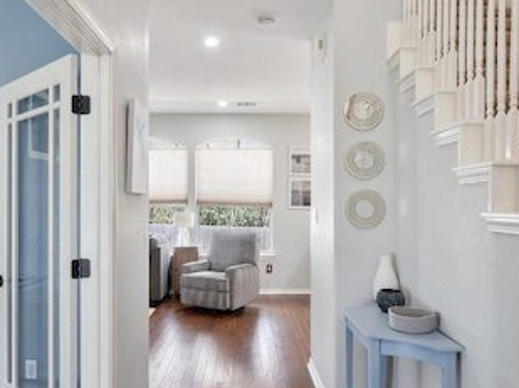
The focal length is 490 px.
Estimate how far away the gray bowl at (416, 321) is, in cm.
235.9
